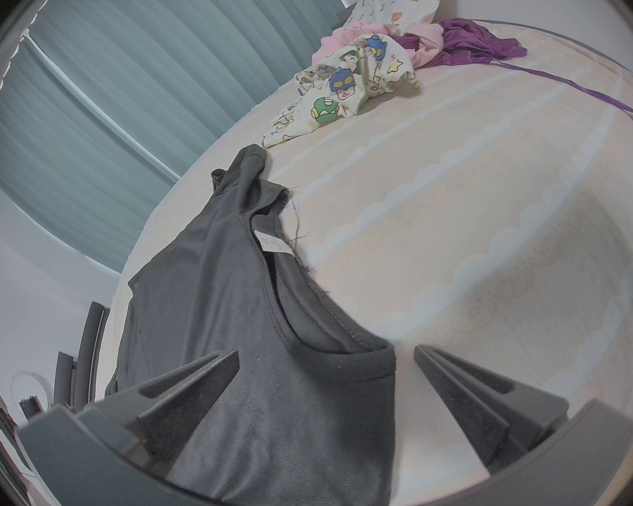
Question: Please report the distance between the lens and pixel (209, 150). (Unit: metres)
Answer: 0.869m

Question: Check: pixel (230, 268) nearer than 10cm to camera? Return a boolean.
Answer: False

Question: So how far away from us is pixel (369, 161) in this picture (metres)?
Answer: 0.170m

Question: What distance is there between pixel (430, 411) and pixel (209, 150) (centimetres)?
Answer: 117.9cm

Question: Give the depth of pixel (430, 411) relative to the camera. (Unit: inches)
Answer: 2.6in

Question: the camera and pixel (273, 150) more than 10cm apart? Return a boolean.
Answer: True

